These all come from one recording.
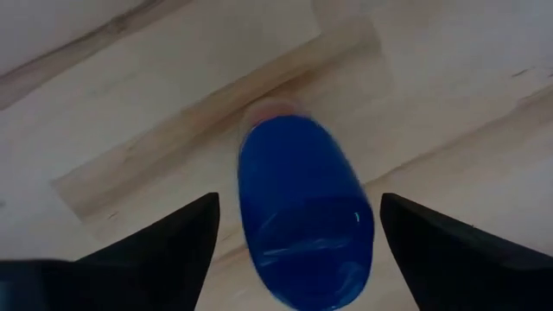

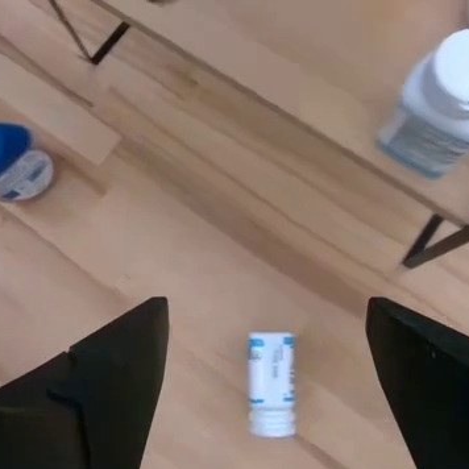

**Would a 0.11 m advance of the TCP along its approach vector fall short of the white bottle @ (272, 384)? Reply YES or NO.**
YES.

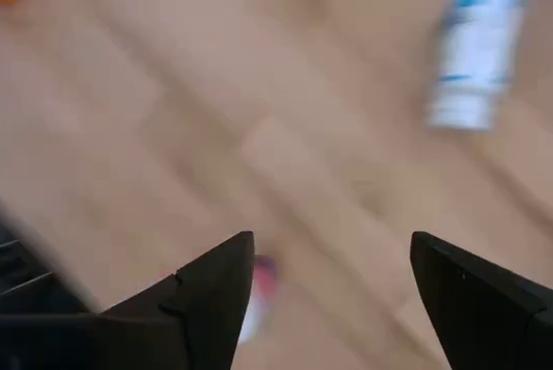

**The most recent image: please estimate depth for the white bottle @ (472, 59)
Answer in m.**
Depth: 0.203 m.

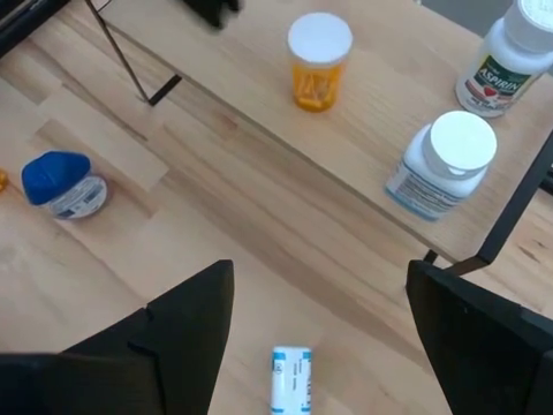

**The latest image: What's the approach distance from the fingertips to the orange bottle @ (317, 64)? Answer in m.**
Roughly 0.181 m.

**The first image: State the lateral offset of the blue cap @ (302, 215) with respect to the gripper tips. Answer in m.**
Looks like 0.004 m left.

